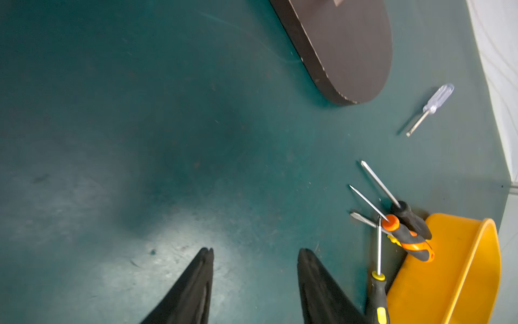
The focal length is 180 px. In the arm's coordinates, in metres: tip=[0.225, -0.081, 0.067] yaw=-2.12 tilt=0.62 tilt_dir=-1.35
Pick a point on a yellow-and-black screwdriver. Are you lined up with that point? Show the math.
Yellow-and-black screwdriver: pixel (376, 311)
Going straight down, the gripper lands at: (222, 220)
Error right in the image ≈ 0.194 m
Error up in the image ≈ -0.138 m
Image right, in the arm's axes = (cos(yaw), sin(yaw)) = (cos(-2.12), sin(-2.12)) = (-0.522, -0.853)
Image up, in the arm's axes = (-sin(yaw), cos(yaw)) = (0.853, -0.522)
Move = error right × image right + error up × image up = 0.194 × (-0.522, -0.853) + (-0.138) × (0.853, -0.522) = (-0.219, -0.093) m
Goal = tip + move = (0.225, -0.081) + (-0.219, -0.093) = (0.006, -0.174) m
Length of the move = √((-0.219)² + (-0.093)²) = 0.238 m
Lined up (within 0.02 m)? 0.238 ≥ 0.02, so no
